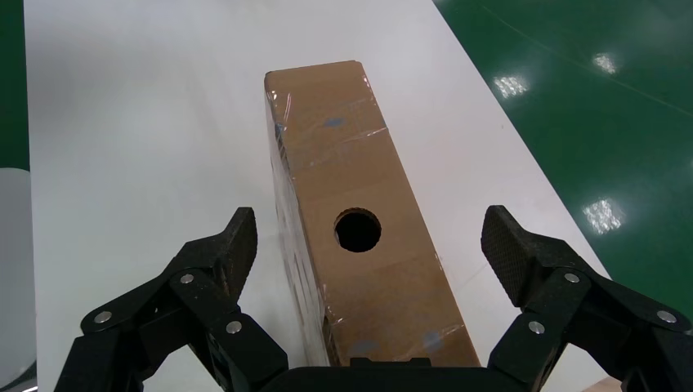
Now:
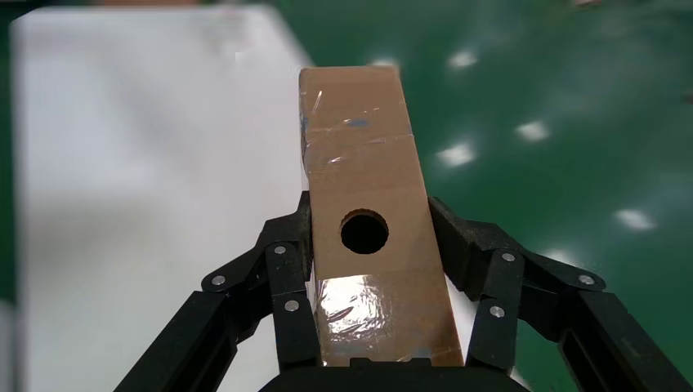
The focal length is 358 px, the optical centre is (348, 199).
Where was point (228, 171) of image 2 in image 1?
[282, 26]
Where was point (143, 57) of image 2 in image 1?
out of view
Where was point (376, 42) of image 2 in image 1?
out of view
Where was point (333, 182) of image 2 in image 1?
moved
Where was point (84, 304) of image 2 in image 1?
[114, 163]
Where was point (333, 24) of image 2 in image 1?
out of view
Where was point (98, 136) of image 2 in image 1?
out of view
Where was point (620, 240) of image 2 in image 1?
out of view
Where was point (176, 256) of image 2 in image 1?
[218, 118]
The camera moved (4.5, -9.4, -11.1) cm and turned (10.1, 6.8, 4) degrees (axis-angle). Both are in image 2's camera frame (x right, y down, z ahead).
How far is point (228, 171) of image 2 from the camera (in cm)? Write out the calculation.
Same point in image 1: (282, 26)
Lens distortion: small
With the camera's turn undone = (282, 26) rotated by (-10.1, -6.8, -4) degrees = (233, 101)
Disparity in y = 101 - 171 = -70 px
Pixels from centre = 101 - 199 = -98 px
Depth = (focal length * move down - pixels from centre * move ahead) / disparity = (358 * (-9.4) - (-98) * (-11.1)) / (-70) = (-3365.2 - 1087.8) / (-70) = -4453 / (-70) = 63.6 cm
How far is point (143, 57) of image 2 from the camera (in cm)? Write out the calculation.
Same point in image 1: out of view, so can't triangulate
Depth by eye: about 75.3 cm
